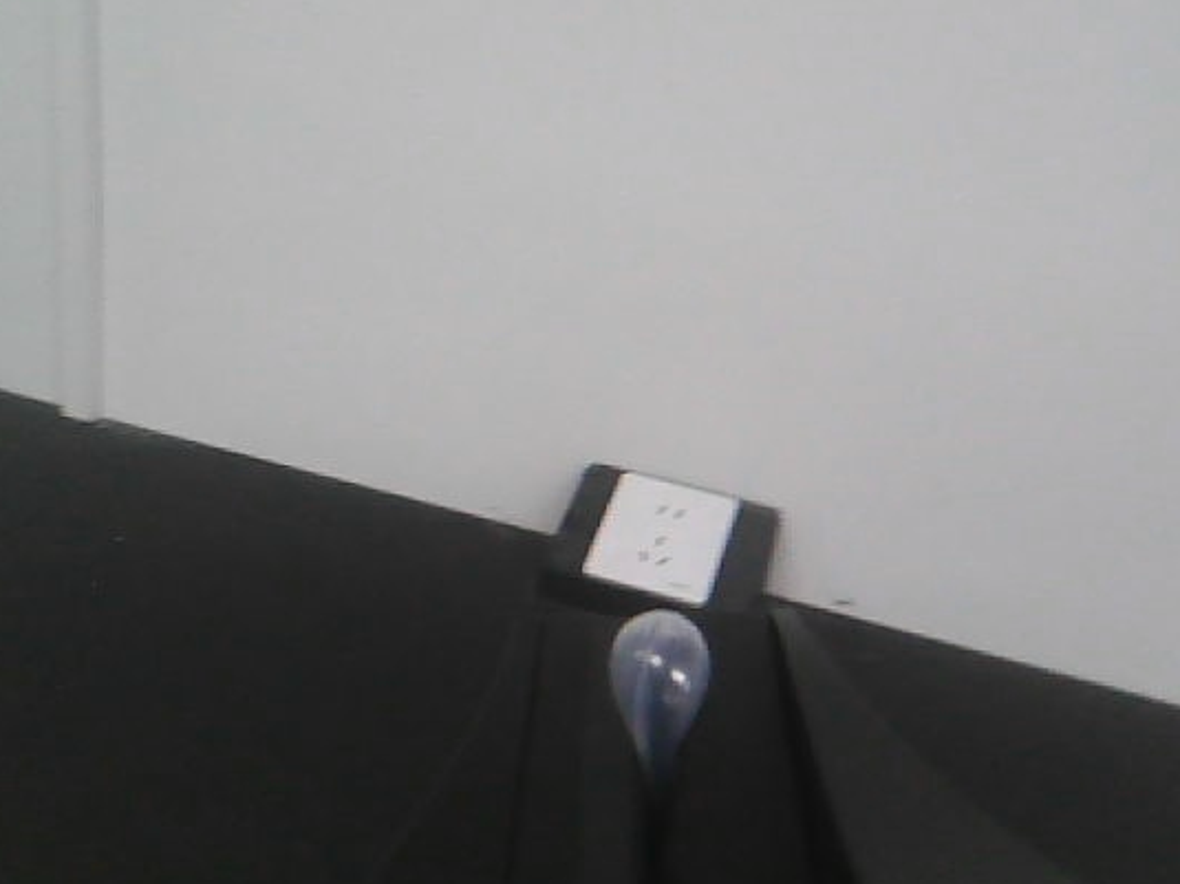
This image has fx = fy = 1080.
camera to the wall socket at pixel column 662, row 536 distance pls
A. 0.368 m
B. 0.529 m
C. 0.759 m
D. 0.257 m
C
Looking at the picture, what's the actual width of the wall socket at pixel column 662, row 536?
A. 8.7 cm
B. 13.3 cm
A
